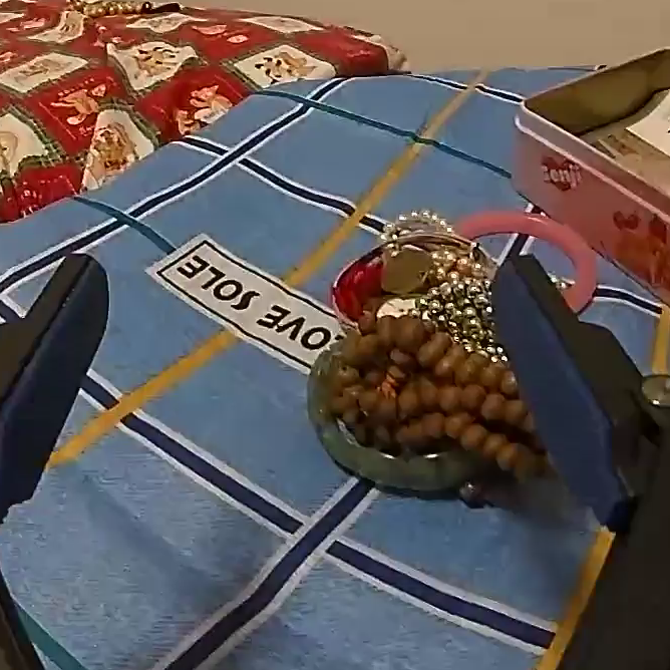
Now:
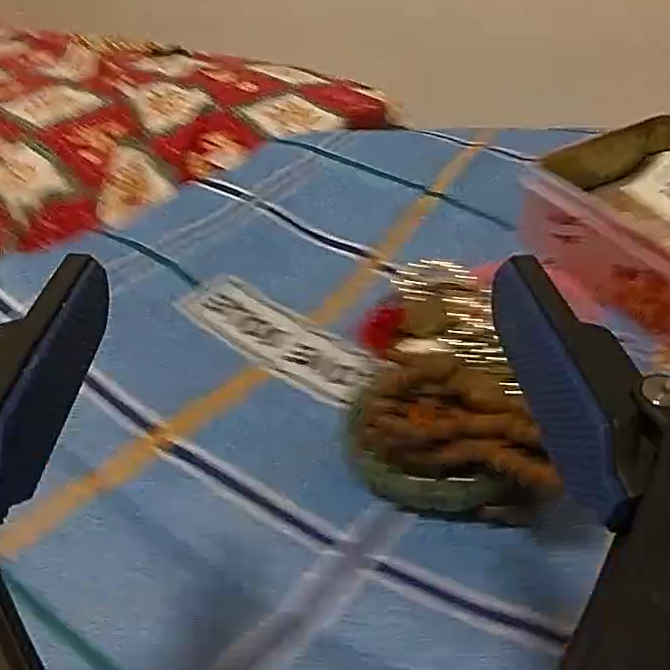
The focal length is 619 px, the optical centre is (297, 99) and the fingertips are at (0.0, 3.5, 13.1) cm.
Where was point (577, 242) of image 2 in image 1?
[575, 189]
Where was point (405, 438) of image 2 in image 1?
[373, 411]
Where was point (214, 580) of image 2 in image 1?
[165, 562]
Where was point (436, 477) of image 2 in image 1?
[404, 454]
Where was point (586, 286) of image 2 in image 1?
[584, 236]
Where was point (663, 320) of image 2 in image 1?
[667, 272]
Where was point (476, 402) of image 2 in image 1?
[446, 374]
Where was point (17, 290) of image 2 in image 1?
out of view
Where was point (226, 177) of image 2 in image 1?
[208, 134]
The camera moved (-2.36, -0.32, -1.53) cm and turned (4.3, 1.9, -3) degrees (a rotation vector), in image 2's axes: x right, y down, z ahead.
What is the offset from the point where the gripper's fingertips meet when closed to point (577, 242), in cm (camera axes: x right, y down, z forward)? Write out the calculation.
In image 1: (575, 189)
Lens distortion: too large to triangulate
Estimated depth ≈ 28.6 cm
Right of the camera ≈ 14.3 cm
Down from the camera ≈ 7.2 cm
From the fingertips = (right, down, depth) − fingertips = (14.3, 7.2, 28.6) − (0.0, 3.5, 13.1) = (14.3, 3.7, 15.5) cm
If I closed now, would that point be between the fingertips? no
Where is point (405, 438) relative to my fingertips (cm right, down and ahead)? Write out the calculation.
In image 1: (373, 411)
Lens distortion: too large to triangulate
Estimated depth ≈ 17.3 cm
Right of the camera ≈ 3.4 cm
Down from the camera ≈ 10.8 cm
From the fingertips = (right, down, depth) − fingertips = (3.4, 10.8, 17.3) − (0.0, 3.5, 13.1) = (3.4, 7.3, 4.2) cm
If I closed now, would that point be between the fingertips? no
